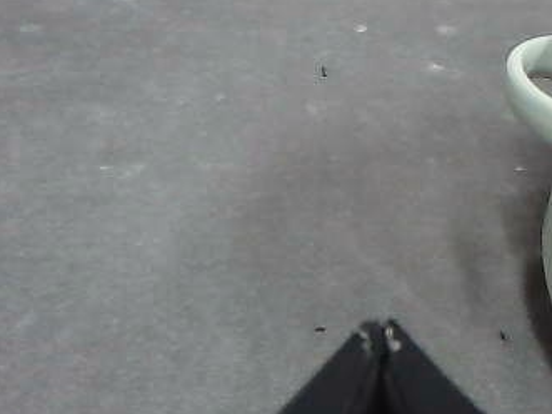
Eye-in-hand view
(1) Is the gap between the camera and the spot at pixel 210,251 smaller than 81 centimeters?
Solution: yep
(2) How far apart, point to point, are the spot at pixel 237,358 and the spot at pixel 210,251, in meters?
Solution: 0.069 meters
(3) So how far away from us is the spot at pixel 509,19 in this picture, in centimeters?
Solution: 58.6 centimeters
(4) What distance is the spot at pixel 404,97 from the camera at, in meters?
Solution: 0.476 meters
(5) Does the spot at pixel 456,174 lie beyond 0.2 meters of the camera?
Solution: yep
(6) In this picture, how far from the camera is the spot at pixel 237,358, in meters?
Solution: 0.297 meters
